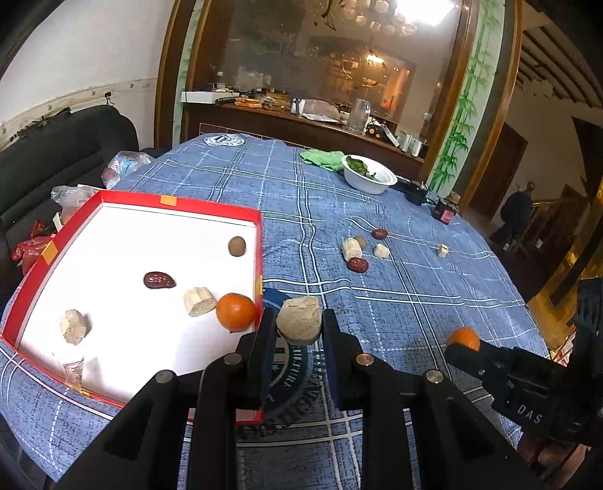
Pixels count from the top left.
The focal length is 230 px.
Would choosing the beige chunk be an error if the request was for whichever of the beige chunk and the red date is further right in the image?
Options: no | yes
no
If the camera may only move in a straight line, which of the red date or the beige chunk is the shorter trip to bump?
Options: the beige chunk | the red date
the beige chunk
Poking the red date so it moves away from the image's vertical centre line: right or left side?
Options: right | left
right
